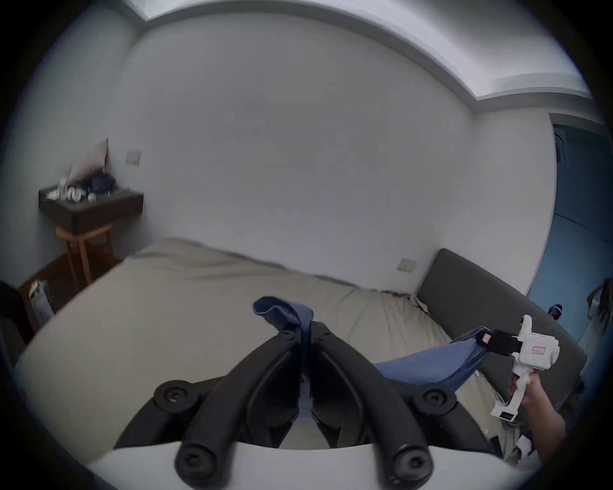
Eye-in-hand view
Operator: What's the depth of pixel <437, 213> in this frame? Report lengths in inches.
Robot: 44.4 in
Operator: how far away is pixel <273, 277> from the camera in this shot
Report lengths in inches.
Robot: 39.8 in
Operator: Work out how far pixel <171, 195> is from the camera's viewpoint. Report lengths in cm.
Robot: 92.8 cm
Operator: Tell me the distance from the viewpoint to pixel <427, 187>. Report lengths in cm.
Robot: 105.9 cm
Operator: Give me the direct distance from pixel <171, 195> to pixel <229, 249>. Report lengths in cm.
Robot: 53.6 cm
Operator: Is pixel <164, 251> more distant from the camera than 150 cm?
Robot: No
